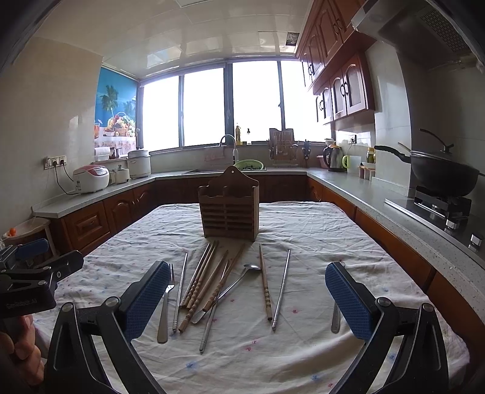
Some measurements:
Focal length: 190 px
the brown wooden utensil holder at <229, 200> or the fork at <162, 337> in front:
the fork
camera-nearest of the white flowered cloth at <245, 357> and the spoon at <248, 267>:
the white flowered cloth
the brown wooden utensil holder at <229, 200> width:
6.0 inches
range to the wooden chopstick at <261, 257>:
15.3 inches
